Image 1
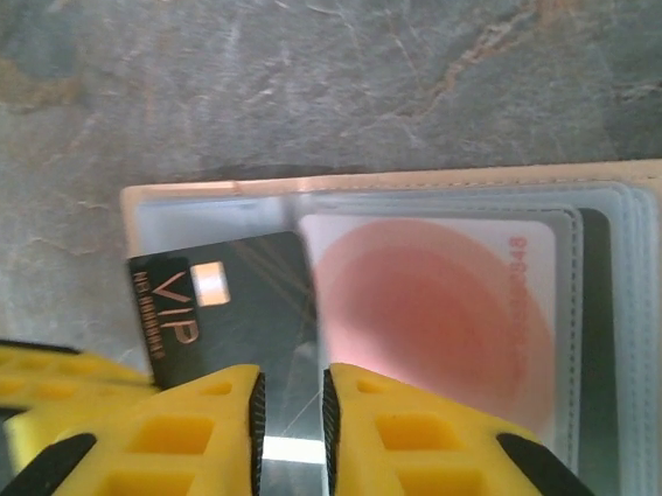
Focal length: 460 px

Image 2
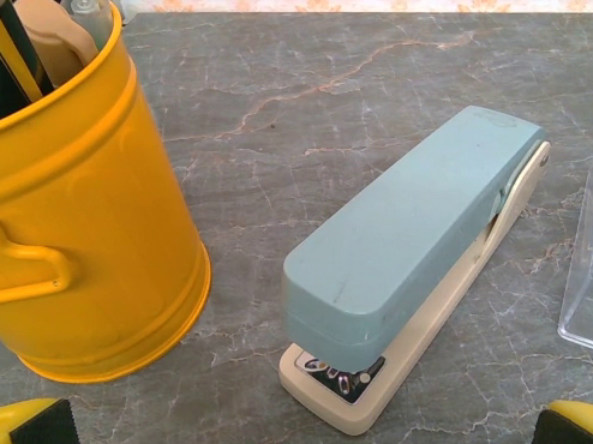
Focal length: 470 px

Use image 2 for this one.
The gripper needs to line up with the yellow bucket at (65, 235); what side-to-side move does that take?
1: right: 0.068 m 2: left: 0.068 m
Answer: 2: left: 0.068 m
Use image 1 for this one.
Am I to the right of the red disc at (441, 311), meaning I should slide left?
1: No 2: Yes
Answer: 1: No
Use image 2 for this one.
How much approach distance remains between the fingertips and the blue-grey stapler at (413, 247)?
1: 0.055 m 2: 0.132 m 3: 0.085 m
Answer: 1: 0.055 m
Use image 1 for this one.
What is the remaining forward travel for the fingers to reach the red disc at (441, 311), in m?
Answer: 0.006 m
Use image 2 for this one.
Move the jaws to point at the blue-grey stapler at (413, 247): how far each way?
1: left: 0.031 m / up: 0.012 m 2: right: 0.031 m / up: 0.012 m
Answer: 2: right: 0.031 m / up: 0.012 m
